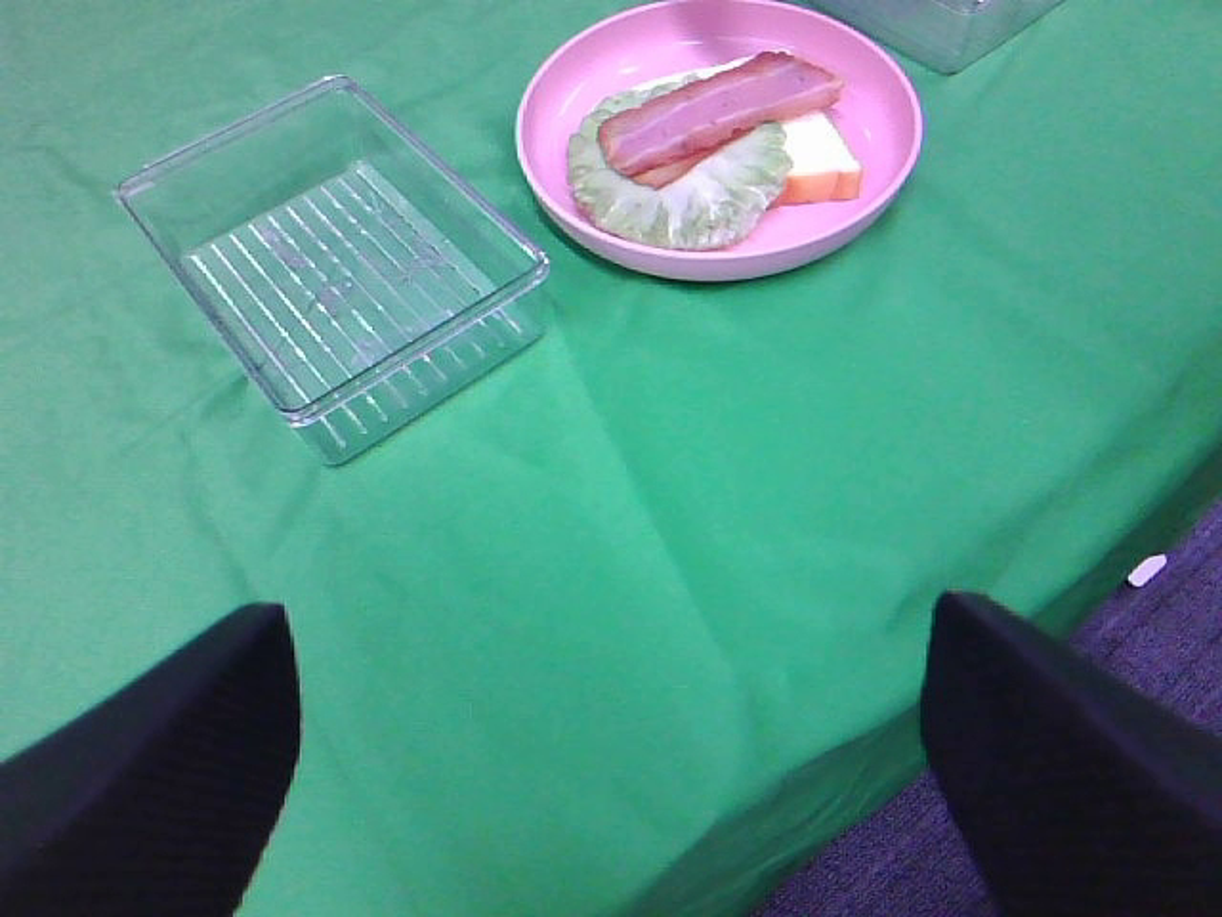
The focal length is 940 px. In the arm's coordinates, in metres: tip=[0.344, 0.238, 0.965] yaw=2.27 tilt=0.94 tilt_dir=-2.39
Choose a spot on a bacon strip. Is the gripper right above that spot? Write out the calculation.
Bacon strip: pixel (701, 115)
Spot straight below the gripper: (638, 893)
Gap right in the image: about 0.039 m
Gap up in the image: about 0.358 m
Image right, in the arm's axes = (cos(yaw), sin(yaw)) = (cos(2.27), sin(2.27)) = (-0.644, 0.765)
Image up, in the arm's axes = (-sin(yaw), cos(yaw)) = (-0.765, -0.644)
Move = gap right * image right + gap up * image up = 0.039 * (-0.644, 0.765) + 0.358 * (-0.765, -0.644) = (-0.299, -0.201) m
Goal = tip + move = (0.344, 0.238) + (-0.299, -0.201) = (0.045, 0.037) m
Length of the move = sqrt((-0.299)^2 + (-0.201)^2) = 0.360 m
Lined up (within 0.02 m)? 0.360 >= 0.02, so no
